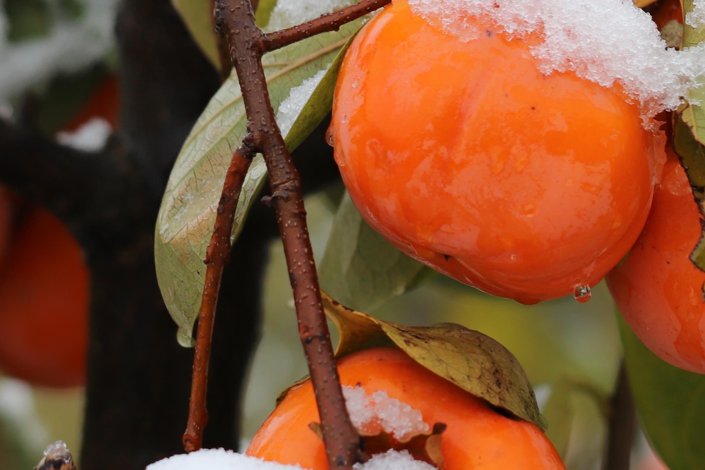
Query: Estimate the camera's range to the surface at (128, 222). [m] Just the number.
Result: 0.624
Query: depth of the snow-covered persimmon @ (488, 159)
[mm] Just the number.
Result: 395
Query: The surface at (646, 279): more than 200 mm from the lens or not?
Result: Yep
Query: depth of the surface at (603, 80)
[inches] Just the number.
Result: 15.8
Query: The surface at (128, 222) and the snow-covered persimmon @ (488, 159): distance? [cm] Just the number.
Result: 25.9
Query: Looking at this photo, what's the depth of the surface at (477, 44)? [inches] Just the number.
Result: 15.6
